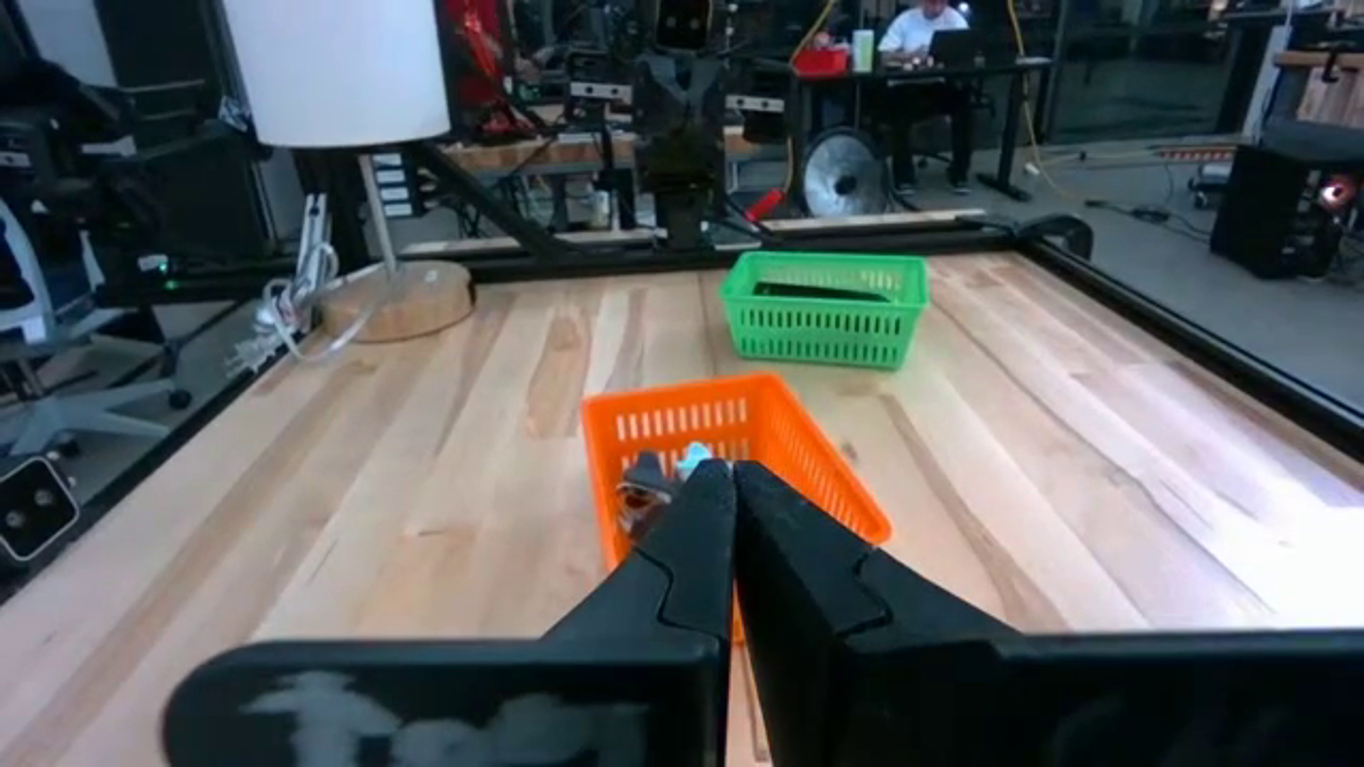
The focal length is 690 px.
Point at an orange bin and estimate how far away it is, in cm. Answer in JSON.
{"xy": [736, 414], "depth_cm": 39.8}
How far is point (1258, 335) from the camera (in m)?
2.37
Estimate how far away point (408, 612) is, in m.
0.33
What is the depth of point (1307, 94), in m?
3.13
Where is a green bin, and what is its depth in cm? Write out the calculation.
Location: (836, 331)
Opposite edges: (725, 305), (918, 313)
Size in the image = √((918 - 725)² + (313 - 305)²) = 193 px
Actual size ≈ 14.2 cm
Distance from the camera = focal length × actual size / size in the image = 690 × 14.2 / 193 = 50.8 cm
